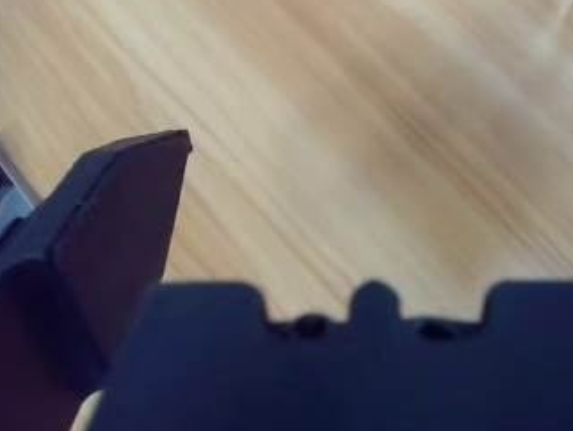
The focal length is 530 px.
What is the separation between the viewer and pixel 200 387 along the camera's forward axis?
53 mm

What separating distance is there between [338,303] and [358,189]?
5.7 cm

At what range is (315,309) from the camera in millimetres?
269

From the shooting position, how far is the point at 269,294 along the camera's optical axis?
0.28 m

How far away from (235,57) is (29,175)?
135 mm

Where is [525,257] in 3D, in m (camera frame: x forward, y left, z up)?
(0.238, -0.112, -0.020)

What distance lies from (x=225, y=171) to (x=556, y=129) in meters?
0.17

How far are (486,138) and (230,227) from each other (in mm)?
138

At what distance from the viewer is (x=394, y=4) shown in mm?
260

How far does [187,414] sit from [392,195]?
0.715 ft

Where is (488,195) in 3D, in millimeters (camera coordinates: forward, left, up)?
(244, -97, 9)

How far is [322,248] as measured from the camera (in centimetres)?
26.9

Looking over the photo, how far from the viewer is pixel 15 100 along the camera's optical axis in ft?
1.07

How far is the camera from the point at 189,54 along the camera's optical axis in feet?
0.97

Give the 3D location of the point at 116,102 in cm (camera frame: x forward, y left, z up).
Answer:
(30.7, 9.3, 6.3)

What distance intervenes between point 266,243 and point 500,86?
0.466ft

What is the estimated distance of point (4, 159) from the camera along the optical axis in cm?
32.7

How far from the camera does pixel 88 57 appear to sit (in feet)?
1.03
